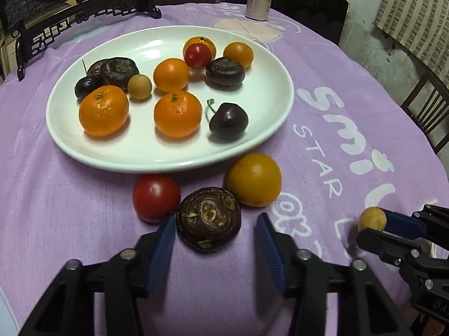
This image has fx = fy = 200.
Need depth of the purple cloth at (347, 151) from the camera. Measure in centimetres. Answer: approx. 17.5 centimetres
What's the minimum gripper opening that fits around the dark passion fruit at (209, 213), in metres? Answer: approx. 0.040 metres
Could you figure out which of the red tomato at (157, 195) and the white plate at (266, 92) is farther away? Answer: the white plate
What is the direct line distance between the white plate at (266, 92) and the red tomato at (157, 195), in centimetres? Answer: approx. 15.2 centimetres
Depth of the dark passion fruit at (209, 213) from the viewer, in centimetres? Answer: approx. 10.9 centimetres
